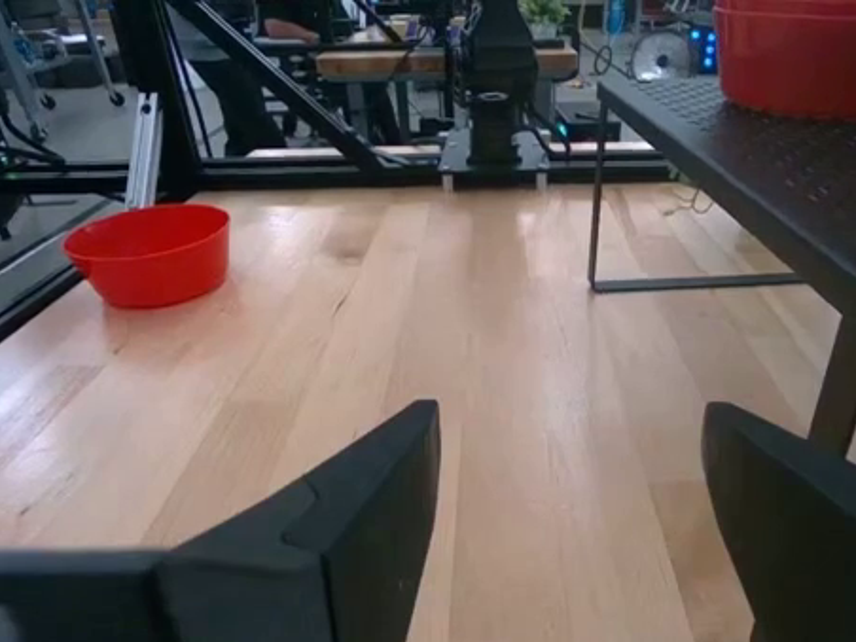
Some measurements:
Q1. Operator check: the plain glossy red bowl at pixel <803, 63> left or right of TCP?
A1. Right, no doubt.

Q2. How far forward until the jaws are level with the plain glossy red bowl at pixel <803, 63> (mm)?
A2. Estimated 230 mm.

